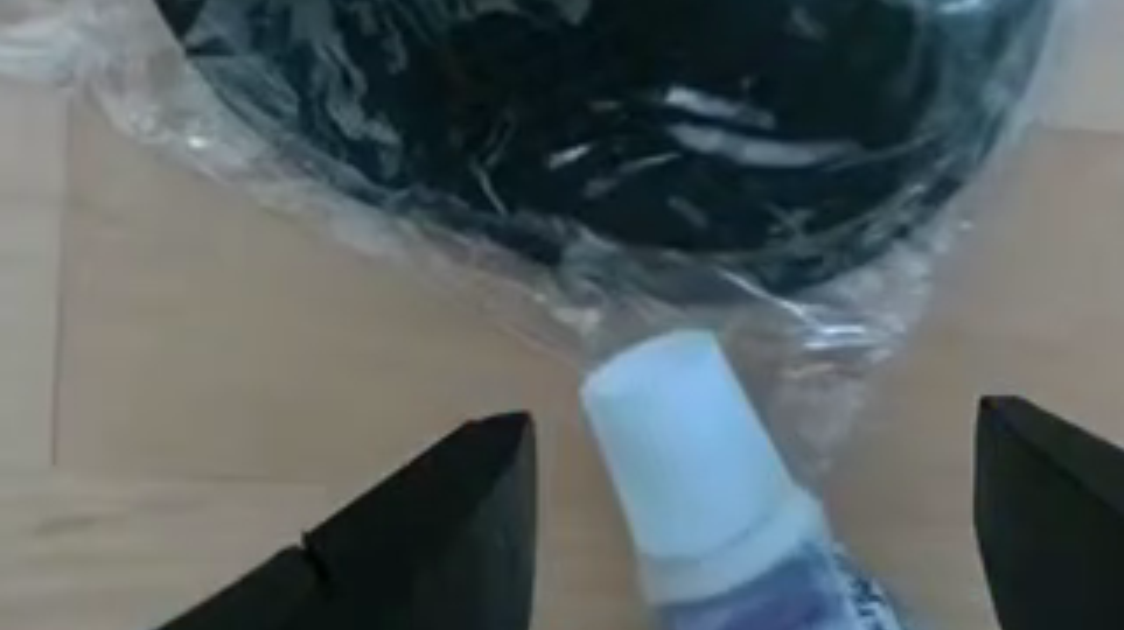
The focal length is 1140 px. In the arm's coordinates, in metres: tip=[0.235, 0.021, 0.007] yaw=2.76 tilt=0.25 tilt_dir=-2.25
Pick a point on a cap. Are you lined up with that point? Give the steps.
Cap: pixel (691, 456)
Going straight down, the gripper lands at: (741, 423)
Gap right in the image ≈ -0.005 m
Gap up in the image ≈ -0.003 m
Image right, in the arm's axes = (cos(yaw), sin(yaw)) = (cos(2.76), sin(2.76)) = (-0.928, 0.372)
Image up, in the arm's axes = (-sin(yaw), cos(yaw)) = (-0.372, -0.928)
Move = gap right × image right + gap up × image up = -0.005 × (-0.928, 0.372) + (-0.003) × (-0.372, -0.928) = (0.006, 0.001) m
Goal = tip + move = (0.235, 0.021) + (0.006, 0.001) = (0.241, 0.022) m
Distance to move = √(0.006² + 0.001²) = 0.006 m
Lined up (within 0.02 m)? 0.006 < 0.02, so yes
